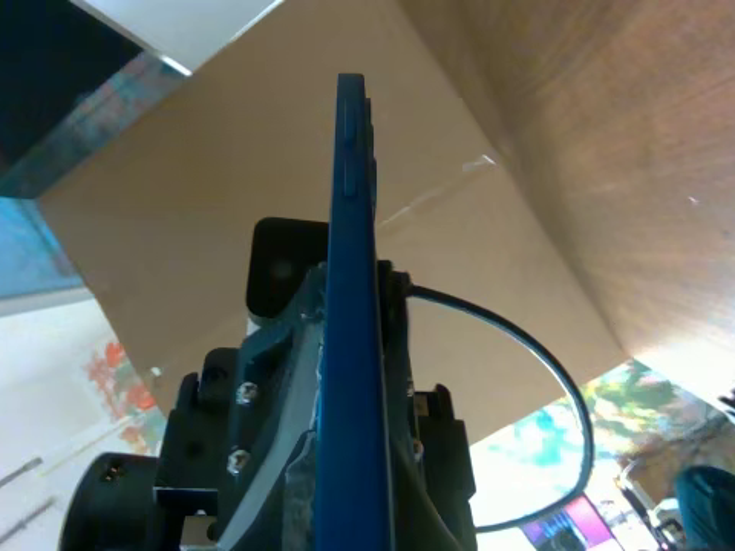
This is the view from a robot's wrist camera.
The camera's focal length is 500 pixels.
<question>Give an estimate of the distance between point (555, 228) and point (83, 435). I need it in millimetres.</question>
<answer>2079</answer>
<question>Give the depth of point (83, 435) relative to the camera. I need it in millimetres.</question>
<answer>2034</answer>
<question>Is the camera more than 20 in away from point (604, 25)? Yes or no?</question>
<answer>no</answer>
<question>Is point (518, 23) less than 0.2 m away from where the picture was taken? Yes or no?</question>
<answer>no</answer>
